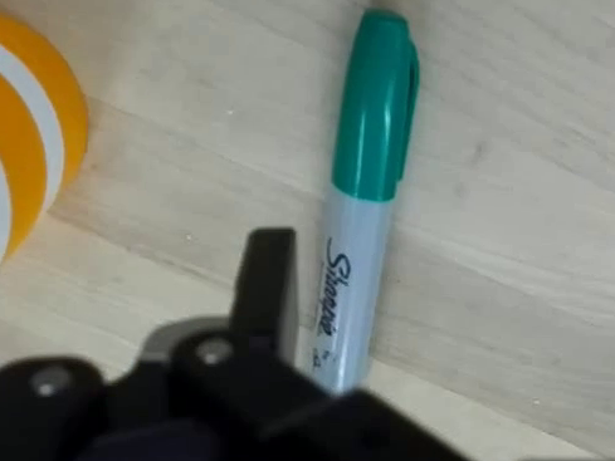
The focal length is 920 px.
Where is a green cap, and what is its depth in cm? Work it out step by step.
Position in the image: (384, 67)
Edge pixels: (362, 199), (393, 12)
Size in pixels = sqrt((393 - 362)^2 + (199 - 12)^2) = 190 px
Real size: about 5.3 cm
Depth = focal length * real size / size in pixels = 920 * 5.3 / 190 = 25.7 cm
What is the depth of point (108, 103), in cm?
27.2
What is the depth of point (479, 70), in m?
0.263
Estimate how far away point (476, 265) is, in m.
0.285
